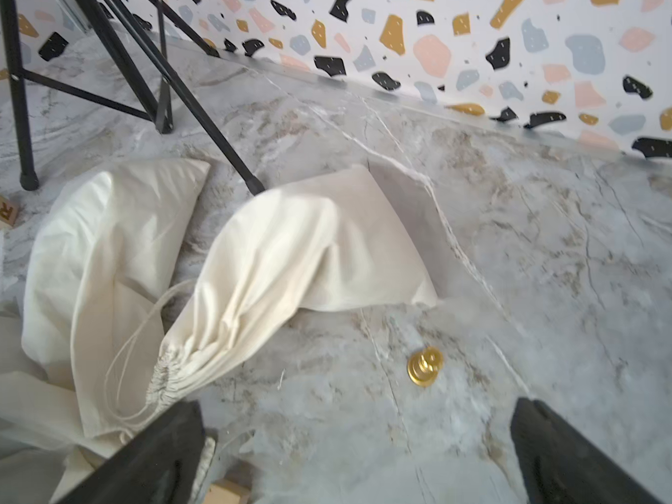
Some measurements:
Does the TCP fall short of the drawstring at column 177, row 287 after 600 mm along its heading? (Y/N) N
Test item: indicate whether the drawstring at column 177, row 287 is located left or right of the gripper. left
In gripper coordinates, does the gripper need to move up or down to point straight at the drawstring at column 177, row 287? down
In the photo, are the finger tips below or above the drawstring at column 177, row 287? below
